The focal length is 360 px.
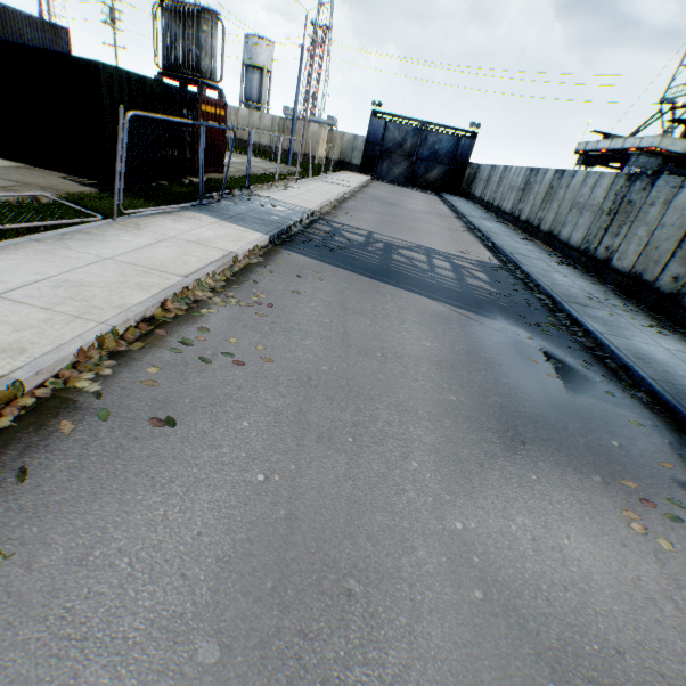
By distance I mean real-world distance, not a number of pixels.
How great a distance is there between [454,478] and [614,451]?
2.40 metres

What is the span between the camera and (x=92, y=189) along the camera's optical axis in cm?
977

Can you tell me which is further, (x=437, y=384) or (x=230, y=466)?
(x=437, y=384)

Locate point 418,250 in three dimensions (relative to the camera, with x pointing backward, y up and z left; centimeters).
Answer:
(-1235, 314, -254)

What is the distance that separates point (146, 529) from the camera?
2498 millimetres

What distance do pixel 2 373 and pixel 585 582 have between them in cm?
519

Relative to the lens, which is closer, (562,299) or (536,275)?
(562,299)

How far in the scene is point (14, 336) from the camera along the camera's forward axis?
3.69m

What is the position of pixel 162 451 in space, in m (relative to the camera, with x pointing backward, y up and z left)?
(-3.08, -0.93, 1.54)

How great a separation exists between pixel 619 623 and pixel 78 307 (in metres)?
6.05

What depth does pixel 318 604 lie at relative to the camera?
2322 mm

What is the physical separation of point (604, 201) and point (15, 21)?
37.3 m

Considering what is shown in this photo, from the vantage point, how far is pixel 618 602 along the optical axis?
9.10 ft

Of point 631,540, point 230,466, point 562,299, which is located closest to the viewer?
point 230,466

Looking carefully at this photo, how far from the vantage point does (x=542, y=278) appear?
37.3 feet

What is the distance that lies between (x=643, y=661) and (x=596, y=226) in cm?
1535

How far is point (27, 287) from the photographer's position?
4.59 m

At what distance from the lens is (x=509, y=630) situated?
2433mm

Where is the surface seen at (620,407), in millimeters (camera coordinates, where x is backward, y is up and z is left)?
(-5485, -951, -4105)

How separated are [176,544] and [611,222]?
16160 mm

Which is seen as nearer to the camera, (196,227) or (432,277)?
(196,227)

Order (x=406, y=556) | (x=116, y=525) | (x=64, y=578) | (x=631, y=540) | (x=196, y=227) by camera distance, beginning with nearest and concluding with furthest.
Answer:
(x=64, y=578), (x=116, y=525), (x=406, y=556), (x=631, y=540), (x=196, y=227)

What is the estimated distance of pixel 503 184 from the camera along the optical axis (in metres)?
27.6
